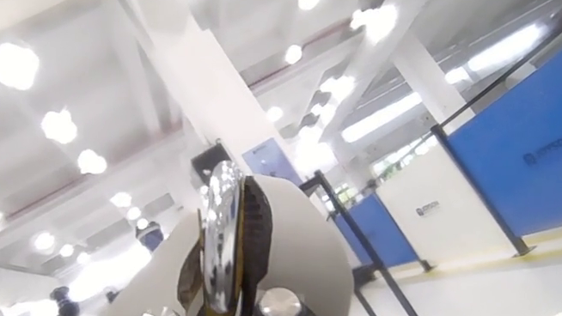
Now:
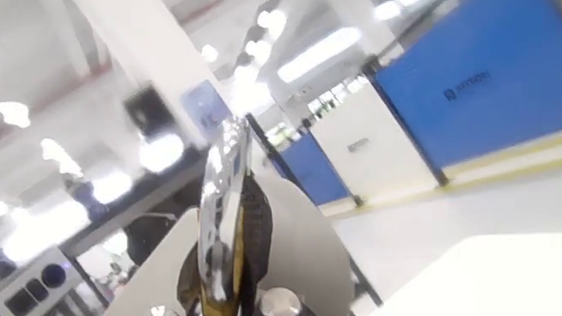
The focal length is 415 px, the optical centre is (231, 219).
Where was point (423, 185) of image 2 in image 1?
[500, 253]
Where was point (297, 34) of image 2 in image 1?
[363, 98]
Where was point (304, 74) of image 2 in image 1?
[367, 135]
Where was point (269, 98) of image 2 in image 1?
[332, 157]
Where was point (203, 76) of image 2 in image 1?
[268, 135]
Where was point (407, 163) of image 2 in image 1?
[479, 229]
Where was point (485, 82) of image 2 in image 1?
out of view
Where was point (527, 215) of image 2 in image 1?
out of view
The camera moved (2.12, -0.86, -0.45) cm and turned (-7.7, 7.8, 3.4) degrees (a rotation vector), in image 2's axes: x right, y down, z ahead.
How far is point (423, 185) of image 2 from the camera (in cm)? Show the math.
In image 1: (500, 253)
Lens distortion: too large to triangulate
Depth ≈ 364.6 cm
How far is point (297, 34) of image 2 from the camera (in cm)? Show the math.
In image 1: (363, 98)
Lens distortion: small
With the camera's turn undone = (363, 98) rotated by (7.7, -7.8, -3.4) degrees = (299, 34)
Disparity in x = 299 − 297 = 2 px, too small to triangulate
Depth ≈ 609.5 cm
